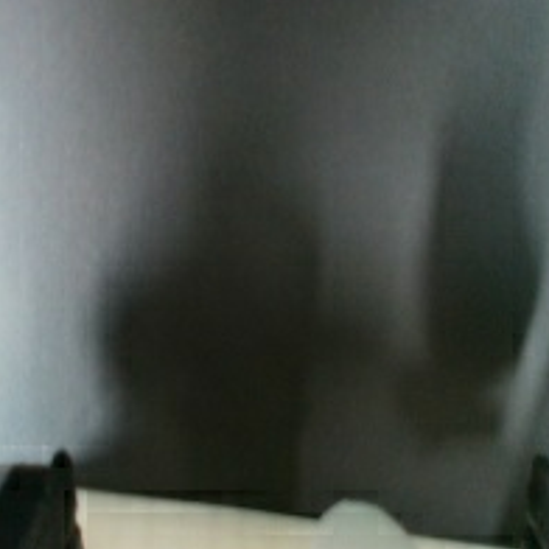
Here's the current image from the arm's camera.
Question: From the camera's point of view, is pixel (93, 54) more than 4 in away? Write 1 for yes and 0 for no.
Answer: 0

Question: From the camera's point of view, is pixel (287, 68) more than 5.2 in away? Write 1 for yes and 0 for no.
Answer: 0

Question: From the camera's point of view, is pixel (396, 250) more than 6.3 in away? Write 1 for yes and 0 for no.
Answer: 0

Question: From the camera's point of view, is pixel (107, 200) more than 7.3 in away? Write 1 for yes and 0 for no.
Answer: 0

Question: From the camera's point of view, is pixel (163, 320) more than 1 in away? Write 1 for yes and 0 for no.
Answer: 1

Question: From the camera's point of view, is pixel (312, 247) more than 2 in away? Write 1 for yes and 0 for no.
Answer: 1

